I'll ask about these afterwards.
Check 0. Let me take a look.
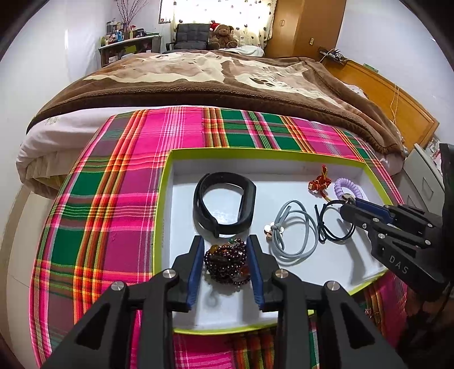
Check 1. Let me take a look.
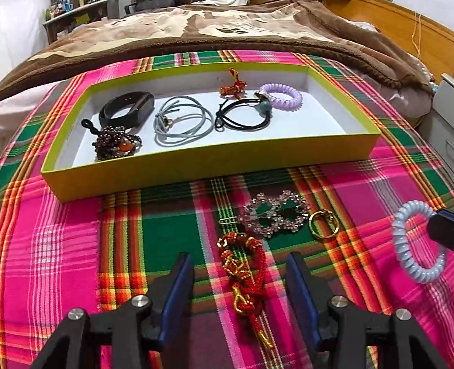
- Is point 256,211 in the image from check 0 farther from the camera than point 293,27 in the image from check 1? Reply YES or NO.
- NO
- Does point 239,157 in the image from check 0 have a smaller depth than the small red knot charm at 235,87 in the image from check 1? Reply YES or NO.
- YES
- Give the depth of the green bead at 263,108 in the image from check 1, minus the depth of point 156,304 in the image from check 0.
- 0.160 meters
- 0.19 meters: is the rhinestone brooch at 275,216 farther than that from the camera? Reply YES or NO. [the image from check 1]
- NO
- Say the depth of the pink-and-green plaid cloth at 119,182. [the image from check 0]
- approximately 0.165 meters
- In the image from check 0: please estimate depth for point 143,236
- approximately 0.135 meters
